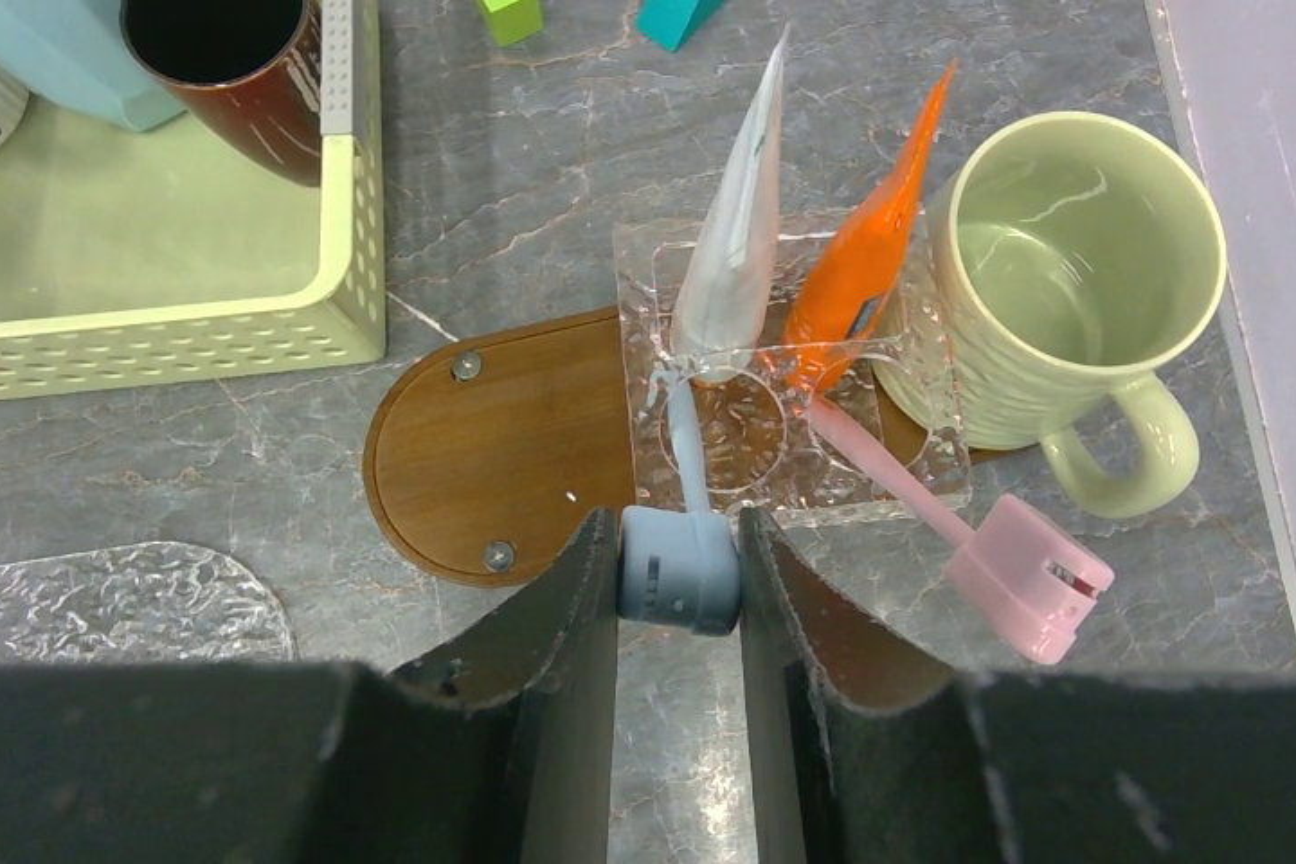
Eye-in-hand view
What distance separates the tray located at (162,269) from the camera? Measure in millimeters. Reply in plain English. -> Measured from the camera, the tray located at (162,269) is 343 mm away.
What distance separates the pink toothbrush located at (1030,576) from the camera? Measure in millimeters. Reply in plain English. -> Measured from the camera, the pink toothbrush located at (1030,576) is 137 mm away.
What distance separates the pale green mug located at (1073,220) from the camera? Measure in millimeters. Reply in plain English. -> Measured from the camera, the pale green mug located at (1073,220) is 300 mm away.
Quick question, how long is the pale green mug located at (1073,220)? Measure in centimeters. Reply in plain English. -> End to end, the pale green mug located at (1073,220) spans about 13.8 cm.
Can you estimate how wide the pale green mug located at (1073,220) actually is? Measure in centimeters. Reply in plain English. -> Measured across, the pale green mug located at (1073,220) comes to 8.2 cm.
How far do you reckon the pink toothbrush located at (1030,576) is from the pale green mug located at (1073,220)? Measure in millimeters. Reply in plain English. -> The distance separating the pink toothbrush located at (1030,576) and the pale green mug located at (1073,220) is roughly 215 mm.
